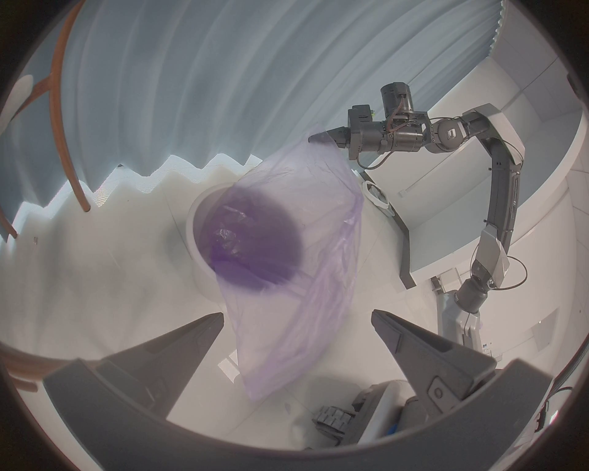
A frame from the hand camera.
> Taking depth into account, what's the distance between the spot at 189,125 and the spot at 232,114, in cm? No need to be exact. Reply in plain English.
The real-world distance between the spot at 189,125 and the spot at 232,114 is approximately 15 centimetres.
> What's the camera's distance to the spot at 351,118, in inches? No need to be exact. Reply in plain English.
Seen from the camera, the spot at 351,118 lies at a depth of 8 inches.
